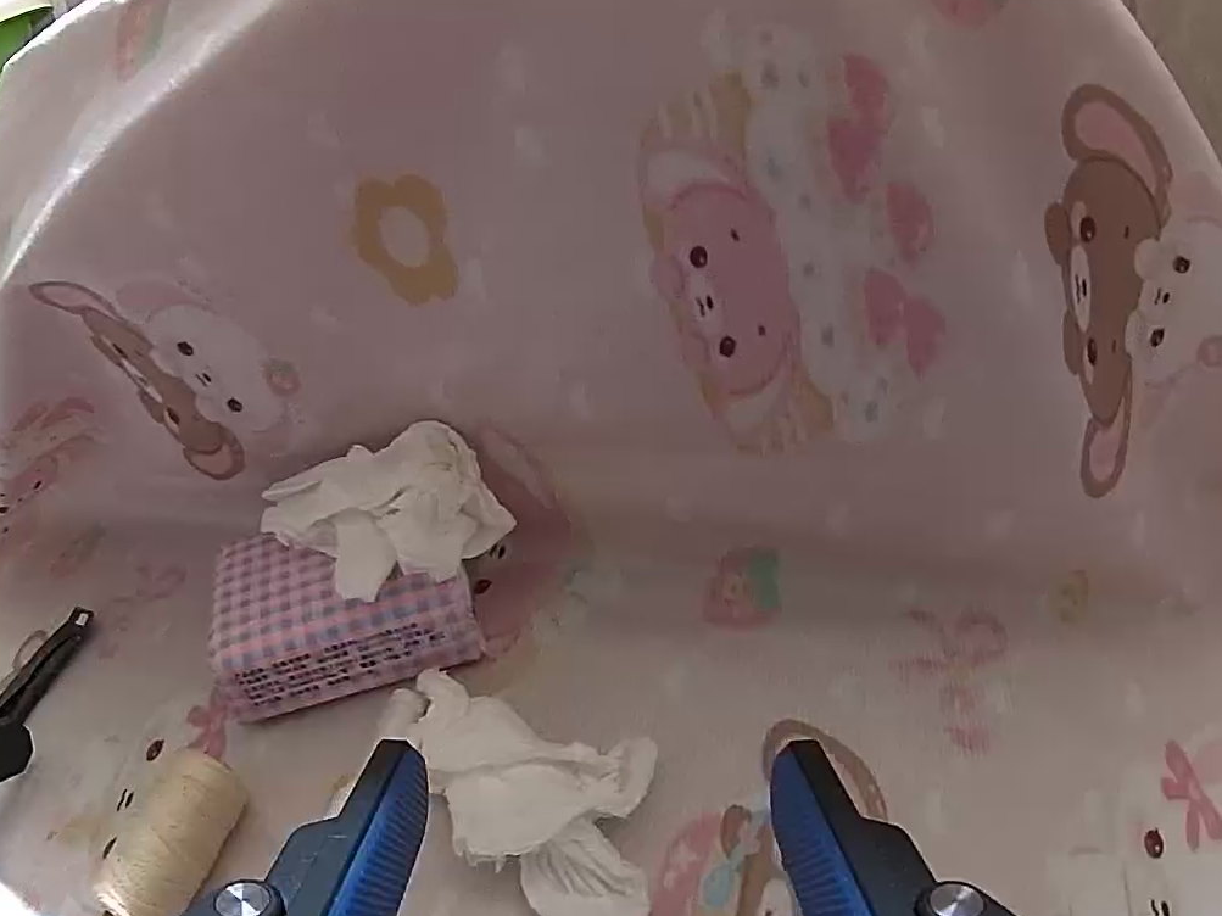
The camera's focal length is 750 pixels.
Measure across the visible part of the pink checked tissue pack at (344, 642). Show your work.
True size ≈ 3.8 cm
Edge pixels: (320, 553), (358, 691)
Size in pixels = √((358 − 320)² + (691 − 553)²) = 143 px
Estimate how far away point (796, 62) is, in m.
0.114
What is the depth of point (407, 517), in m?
0.181
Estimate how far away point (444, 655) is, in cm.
19.0
